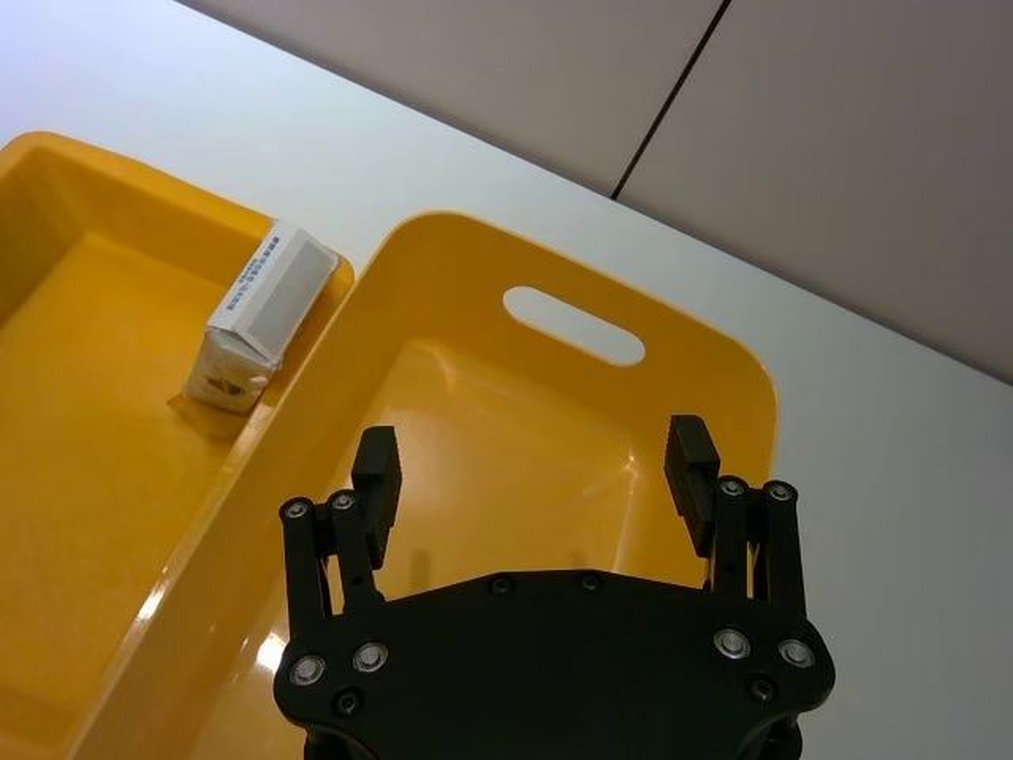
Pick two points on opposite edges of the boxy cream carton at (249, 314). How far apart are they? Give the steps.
True size ≈ 3.1 cm
Opposite edges: (222, 299), (291, 338)
Size in pixels = √((291 − 222)² + (338 − 299)²) = 79 px
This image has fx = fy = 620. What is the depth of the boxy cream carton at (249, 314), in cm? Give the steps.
Depth = focal length × true size ÷ size in pixels = 620 × 3.1 ÷ 79 = 24.3 cm
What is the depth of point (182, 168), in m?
0.41
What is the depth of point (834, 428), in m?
0.44
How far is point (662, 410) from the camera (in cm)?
35.6
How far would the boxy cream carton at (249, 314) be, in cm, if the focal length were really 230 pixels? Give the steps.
Depth = focal length × true size ÷ size in pixels = 230 × 3.1 ÷ 79 = 9.0 cm
